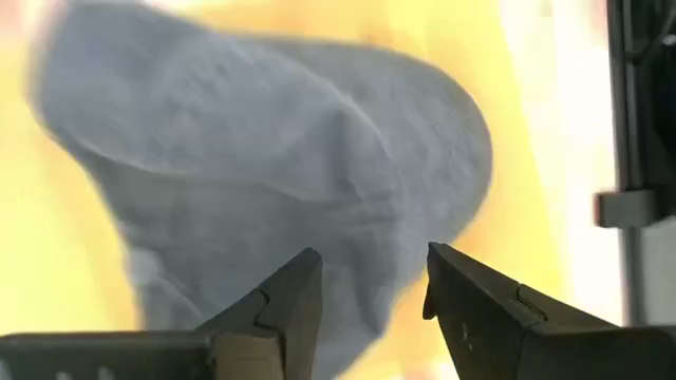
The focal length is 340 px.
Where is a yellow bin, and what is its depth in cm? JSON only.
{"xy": [63, 243], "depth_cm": 19.8}
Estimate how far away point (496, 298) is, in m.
0.068
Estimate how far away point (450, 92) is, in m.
0.213
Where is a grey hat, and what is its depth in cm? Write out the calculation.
Pixel: (285, 181)
Edges: (80, 162), (456, 235)
Size in the image = √((456 − 80)² + (235 − 162)²) = 383 px
Real size ≈ 22.0 cm
Depth = focal length × real size ÷ size in the image = 340 × 22.0 ÷ 383 = 19.5 cm
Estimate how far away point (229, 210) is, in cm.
19.1
